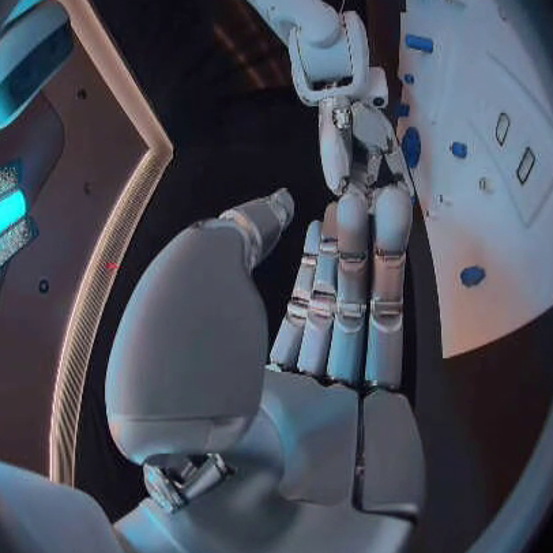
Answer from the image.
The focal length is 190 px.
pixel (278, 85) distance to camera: 102.5 centimetres.
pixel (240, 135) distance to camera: 121.1 centimetres.
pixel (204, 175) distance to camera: 122.8 centimetres.
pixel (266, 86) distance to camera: 104.8 centimetres.
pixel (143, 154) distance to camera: 131.3 centimetres.
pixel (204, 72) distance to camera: 100.0 centimetres.
